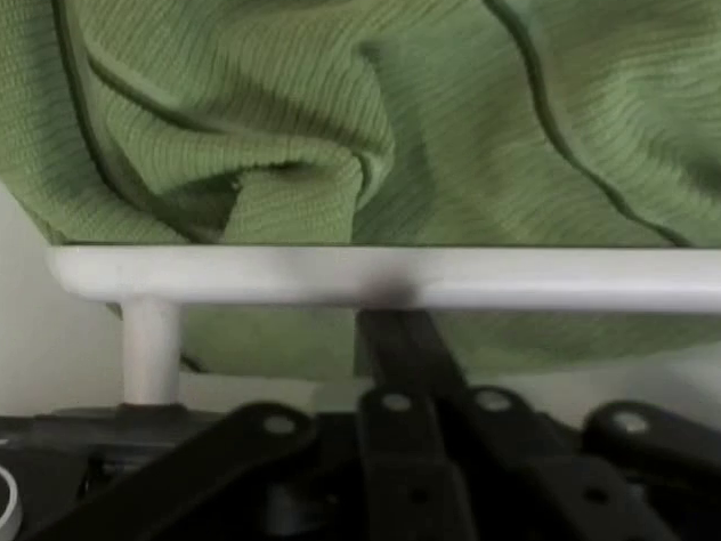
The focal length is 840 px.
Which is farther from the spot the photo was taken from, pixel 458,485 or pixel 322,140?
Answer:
pixel 322,140
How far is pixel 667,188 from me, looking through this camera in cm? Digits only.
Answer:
26.5
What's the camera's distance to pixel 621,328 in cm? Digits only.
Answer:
29.9
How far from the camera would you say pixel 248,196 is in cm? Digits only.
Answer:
25.2
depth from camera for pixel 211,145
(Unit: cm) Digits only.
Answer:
25.4
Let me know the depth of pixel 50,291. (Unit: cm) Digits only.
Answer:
32.9
